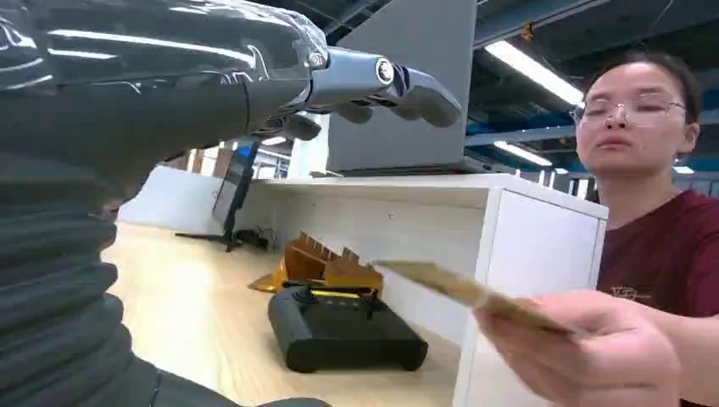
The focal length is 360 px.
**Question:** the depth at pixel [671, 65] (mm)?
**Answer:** 554

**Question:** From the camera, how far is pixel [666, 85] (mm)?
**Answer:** 545

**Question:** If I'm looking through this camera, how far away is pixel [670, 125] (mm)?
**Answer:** 544

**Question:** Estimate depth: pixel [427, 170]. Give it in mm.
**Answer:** 484

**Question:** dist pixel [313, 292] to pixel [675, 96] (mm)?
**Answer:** 617

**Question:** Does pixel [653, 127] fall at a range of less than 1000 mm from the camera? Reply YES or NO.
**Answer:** YES

